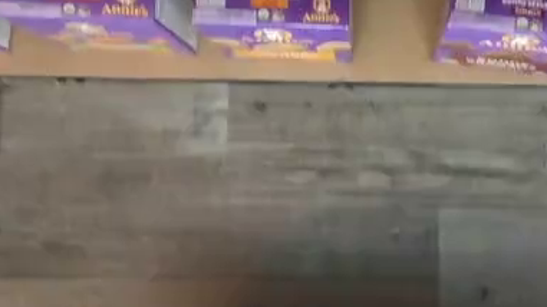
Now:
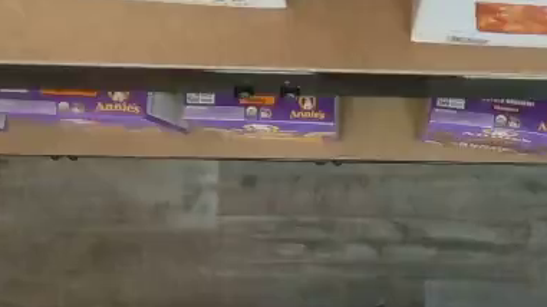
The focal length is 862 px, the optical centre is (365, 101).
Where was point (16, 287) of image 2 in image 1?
[22, 214]
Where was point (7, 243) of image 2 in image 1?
[13, 170]
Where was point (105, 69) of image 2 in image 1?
out of view
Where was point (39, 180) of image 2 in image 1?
[44, 106]
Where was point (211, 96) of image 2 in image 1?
out of view
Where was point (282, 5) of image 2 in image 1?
out of view
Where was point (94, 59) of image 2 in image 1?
out of view
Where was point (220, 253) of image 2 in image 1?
[230, 180]
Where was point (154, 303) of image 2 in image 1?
[163, 230]
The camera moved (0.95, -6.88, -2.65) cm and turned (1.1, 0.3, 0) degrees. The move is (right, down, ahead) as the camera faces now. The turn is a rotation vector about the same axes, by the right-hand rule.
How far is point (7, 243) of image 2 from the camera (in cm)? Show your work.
Match in image 1: (13, 170)
Lens distortion: small
Without the rotation = (13, 170) rotated by (-1.1, -0.3, 0) degrees = (7, 187)
Parallax in y = 187 - 243 = -56 px
Pixels from centre = 187 - 101 = 86 px
Depth = (focal length × move down - pixels from centre × move ahead) / parallax = (862 × (-6.88) - 86 × (-2.65)) / (-56) = (-5930.56 - (-227.9)) / (-56) = -5702.66 / (-56) = 101.8 cm
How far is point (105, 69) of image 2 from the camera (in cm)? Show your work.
Match in image 1: out of view, so can't triangulate
Estimated depth ≈ 33.9 cm
